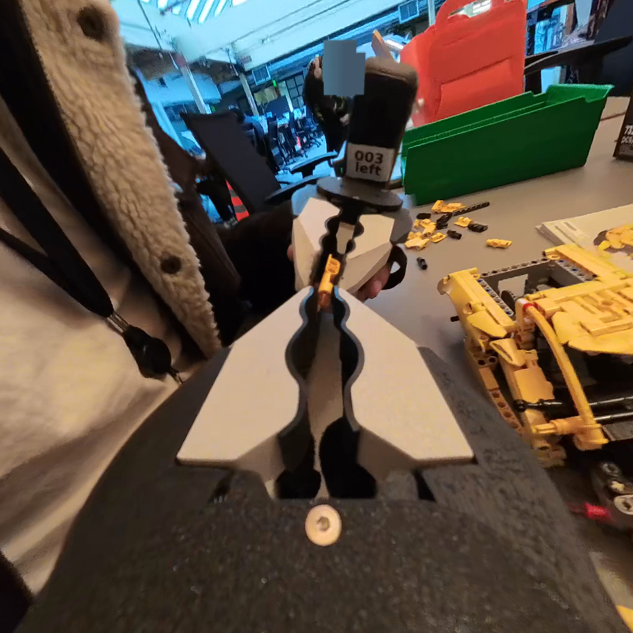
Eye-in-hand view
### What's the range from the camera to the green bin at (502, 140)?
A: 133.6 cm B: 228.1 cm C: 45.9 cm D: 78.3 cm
C

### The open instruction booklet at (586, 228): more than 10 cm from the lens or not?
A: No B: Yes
B

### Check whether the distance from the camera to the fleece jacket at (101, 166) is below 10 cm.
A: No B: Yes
A

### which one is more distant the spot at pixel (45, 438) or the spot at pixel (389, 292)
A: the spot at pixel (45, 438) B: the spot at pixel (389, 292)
B

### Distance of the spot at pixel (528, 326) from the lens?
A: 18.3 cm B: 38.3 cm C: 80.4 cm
A

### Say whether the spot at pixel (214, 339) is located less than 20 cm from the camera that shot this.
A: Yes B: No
B

